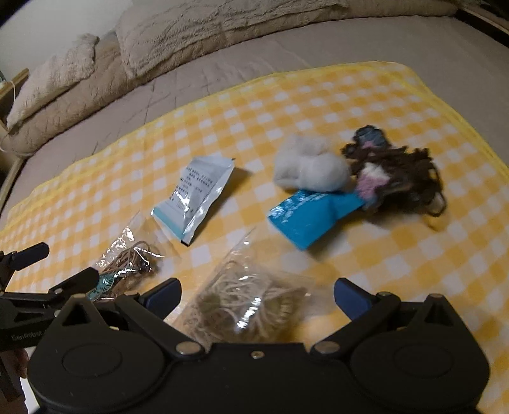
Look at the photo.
For my depth test, please say which of the cotton and the sachet is the farther object.
the sachet
Hey, which is nearer the camera, the yarn or the yellow checked cloth?
the yarn
How far off is the cotton near x=308, y=168 from the sachet near x=194, y=197, in meters?
around 0.109 meters
